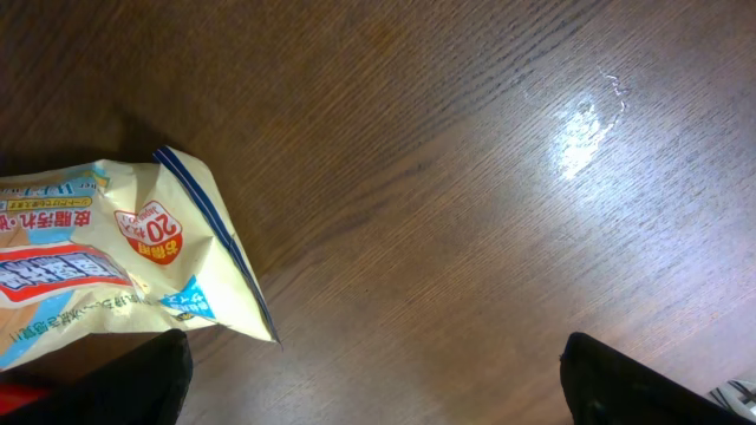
[request] The yellow snack bag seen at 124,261 sideways from the fingers: how far in inches?
[reply] 4.9 to the left
[request] Would the gripper still be short of the yellow snack bag after advancing 1.7 inches in the direction it points? Reply YES or NO.
[reply] YES.
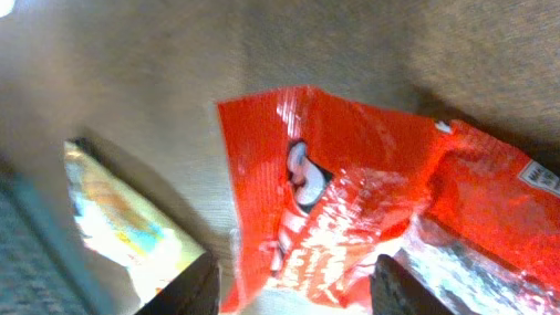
[request] The red snack packet sideways from the fingers: how far in inches?
[reply] 0.7 to the right
[request] Would the gripper still be short of the red snack packet after advancing 0.35 inches in the direction it points? Reply YES or NO.
[reply] YES.
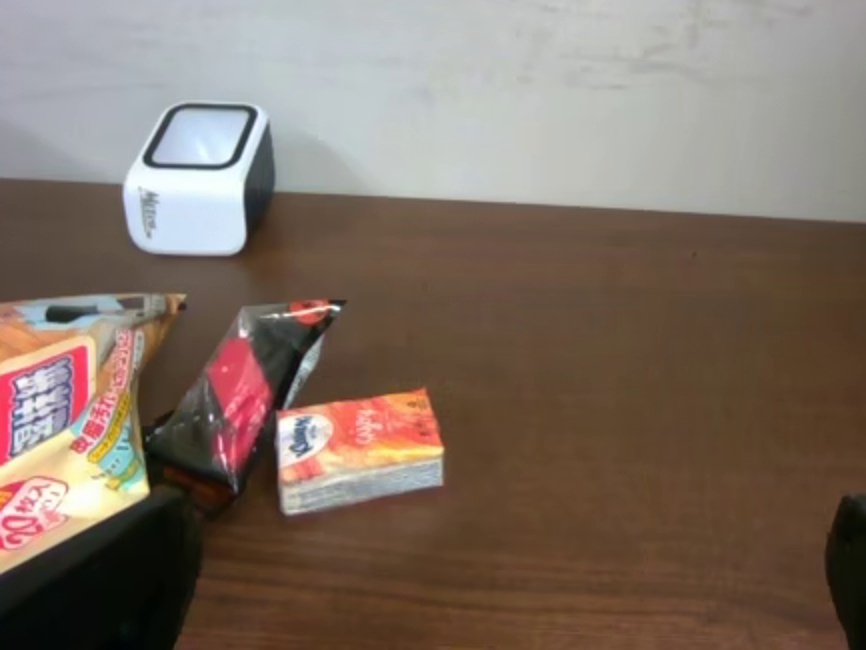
[request] The yellow snack bag seen at 21,369 sideways from the fingers: how far in inches?
[reply] 9.3 to the left
[request] Would the gripper still be short of the yellow snack bag seen at 21,369 after advancing 20 inches in the direction it points? Reply YES or NO.
[reply] NO.
